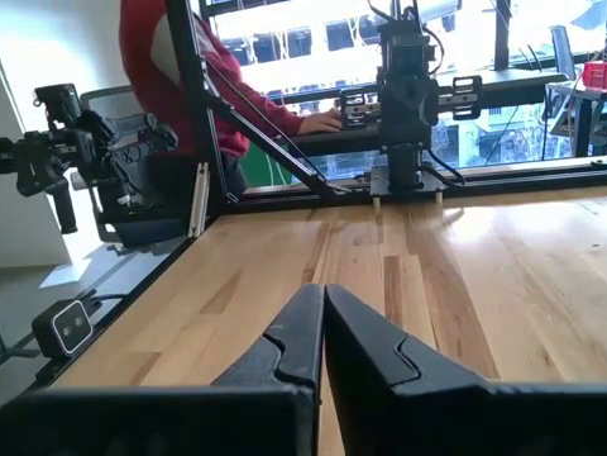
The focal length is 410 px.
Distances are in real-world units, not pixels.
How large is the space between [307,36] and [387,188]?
2.569m

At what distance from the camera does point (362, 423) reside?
0.073 metres

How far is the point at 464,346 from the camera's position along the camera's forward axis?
0.365 meters

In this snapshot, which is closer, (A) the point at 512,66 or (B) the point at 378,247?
(B) the point at 378,247

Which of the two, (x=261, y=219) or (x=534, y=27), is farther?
(x=534, y=27)

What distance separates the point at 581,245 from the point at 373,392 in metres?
0.549

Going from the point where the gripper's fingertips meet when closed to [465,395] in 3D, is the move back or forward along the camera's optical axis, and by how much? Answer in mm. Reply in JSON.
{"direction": "back", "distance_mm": 68}

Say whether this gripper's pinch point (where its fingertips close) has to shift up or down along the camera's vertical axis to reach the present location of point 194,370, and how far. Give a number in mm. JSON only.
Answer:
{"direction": "down", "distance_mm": 113}

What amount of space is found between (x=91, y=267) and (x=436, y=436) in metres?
2.945

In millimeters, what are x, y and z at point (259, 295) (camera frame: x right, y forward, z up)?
(-52, 492, -81)

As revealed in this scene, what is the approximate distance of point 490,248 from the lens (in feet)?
1.738

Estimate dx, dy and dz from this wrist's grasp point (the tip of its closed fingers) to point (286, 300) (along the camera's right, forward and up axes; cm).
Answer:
(-2.7, 36.6, -6.4)

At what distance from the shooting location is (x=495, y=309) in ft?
1.344

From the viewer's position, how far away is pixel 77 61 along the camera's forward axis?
8.768 feet

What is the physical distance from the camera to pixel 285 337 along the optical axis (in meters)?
0.074

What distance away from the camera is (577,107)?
92.30 inches

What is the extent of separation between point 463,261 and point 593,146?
2.619 metres

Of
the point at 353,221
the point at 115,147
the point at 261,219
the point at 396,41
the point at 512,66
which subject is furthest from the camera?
the point at 512,66

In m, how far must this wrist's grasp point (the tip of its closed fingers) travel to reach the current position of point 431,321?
0.325

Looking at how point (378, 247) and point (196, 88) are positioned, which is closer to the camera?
point (378, 247)

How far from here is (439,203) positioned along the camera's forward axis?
706 mm

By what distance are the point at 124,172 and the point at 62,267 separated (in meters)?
2.233

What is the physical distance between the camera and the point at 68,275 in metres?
2.570

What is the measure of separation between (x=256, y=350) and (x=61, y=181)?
0.853 meters

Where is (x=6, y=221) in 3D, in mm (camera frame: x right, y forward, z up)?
(-1931, 2611, 45)

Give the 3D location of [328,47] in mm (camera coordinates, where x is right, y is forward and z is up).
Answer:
(175, 2981, 1294)

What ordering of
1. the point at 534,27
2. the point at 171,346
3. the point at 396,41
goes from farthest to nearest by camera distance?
the point at 534,27 → the point at 396,41 → the point at 171,346
